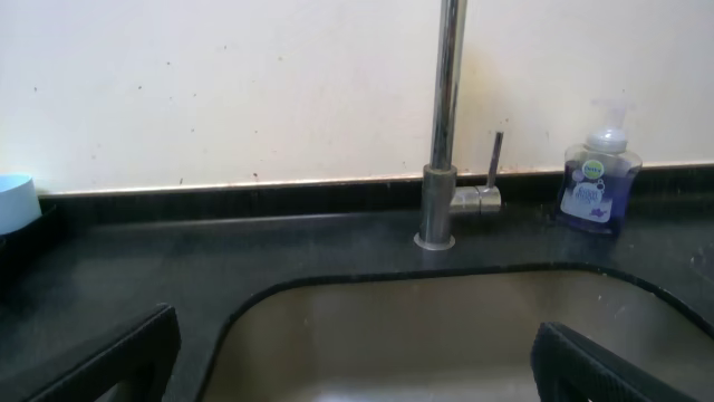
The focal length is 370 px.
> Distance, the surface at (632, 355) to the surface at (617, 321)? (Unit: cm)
3.6 centimetres
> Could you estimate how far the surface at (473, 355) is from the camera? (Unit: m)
0.419 metres
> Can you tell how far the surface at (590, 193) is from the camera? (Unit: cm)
49.7 centimetres
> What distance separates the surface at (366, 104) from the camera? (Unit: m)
0.503 metres
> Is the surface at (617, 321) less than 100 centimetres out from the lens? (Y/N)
Y
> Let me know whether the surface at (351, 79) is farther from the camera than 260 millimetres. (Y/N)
Y
